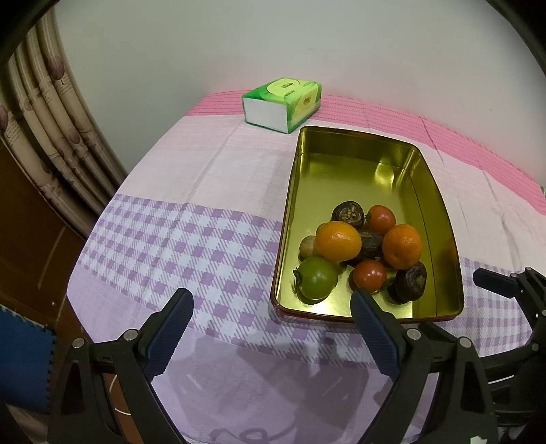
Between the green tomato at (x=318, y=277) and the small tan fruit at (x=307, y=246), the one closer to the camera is the green tomato.
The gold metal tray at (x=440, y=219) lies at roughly 17.8 cm from the camera.
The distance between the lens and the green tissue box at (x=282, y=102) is 28.4 cm.
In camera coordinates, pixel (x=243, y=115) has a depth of 38.0 cm.
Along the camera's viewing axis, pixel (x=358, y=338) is 16.3 cm out.
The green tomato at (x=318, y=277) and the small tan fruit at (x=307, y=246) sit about 3.6 cm from each other.
